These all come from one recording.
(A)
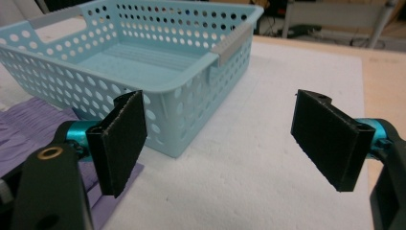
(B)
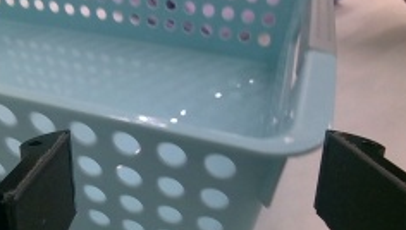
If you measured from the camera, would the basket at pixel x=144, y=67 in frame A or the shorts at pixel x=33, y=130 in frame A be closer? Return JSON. {"estimate": "shorts"}
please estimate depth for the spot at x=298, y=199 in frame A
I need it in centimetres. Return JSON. {"estimate_cm": 15.7}
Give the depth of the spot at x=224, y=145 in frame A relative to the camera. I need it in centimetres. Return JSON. {"estimate_cm": 20.3}
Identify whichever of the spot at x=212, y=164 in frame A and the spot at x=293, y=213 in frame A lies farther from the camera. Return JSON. {"estimate": "spot at x=212, y=164 in frame A"}
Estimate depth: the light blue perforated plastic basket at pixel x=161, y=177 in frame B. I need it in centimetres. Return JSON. {"estimate_cm": 12.0}
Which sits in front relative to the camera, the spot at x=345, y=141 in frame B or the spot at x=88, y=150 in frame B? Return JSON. {"estimate": "spot at x=345, y=141 in frame B"}
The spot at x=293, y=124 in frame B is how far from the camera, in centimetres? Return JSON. {"estimate_cm": 10.7}
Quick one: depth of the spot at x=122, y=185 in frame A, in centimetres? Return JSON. {"estimate_cm": 8.1}
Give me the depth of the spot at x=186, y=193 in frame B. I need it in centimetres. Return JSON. {"estimate_cm": 12.2}
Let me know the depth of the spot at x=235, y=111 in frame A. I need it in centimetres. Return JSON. {"estimate_cm": 24.0}
